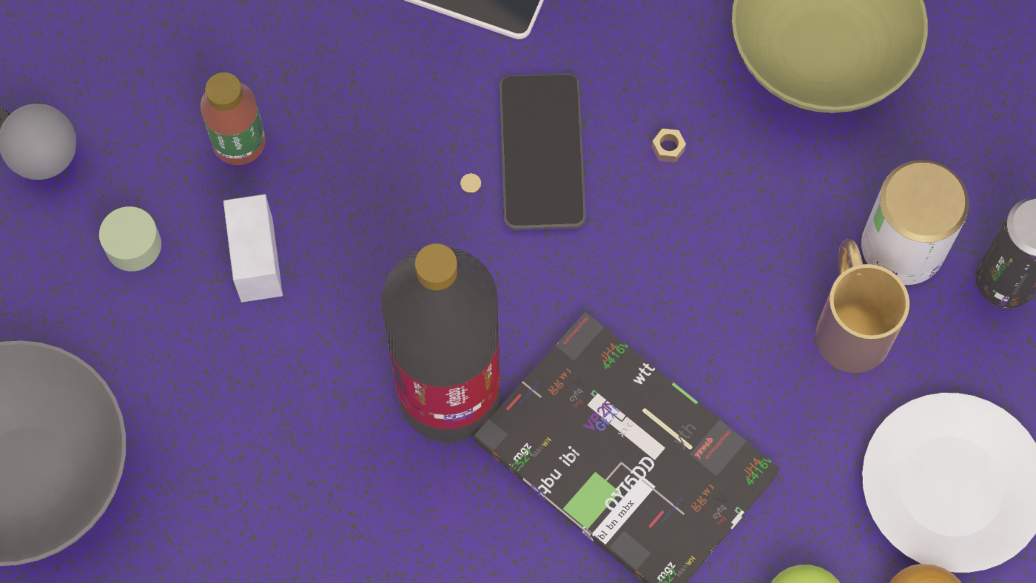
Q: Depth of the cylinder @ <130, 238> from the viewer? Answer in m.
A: ~1.83 m
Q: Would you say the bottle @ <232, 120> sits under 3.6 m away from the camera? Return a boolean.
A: true
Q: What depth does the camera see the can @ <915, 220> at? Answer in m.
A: ~1.75 m
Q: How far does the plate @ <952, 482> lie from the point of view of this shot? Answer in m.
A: ~1.78 m
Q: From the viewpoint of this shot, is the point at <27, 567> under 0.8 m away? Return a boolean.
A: false
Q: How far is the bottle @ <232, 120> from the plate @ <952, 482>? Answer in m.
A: ~0.68 m
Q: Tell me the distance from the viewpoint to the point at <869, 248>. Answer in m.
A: ~1.82 m
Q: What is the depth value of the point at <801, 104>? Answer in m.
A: ~1.84 m
